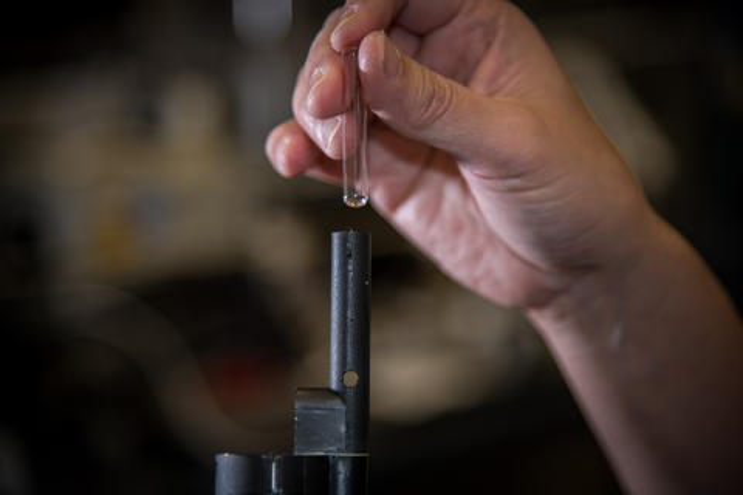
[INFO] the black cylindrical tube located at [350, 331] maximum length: 0.076 m
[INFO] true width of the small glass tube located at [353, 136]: 0.009 m
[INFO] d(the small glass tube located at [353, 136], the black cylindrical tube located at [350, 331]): 0.084 m
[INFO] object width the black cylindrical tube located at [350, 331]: 0.013 m
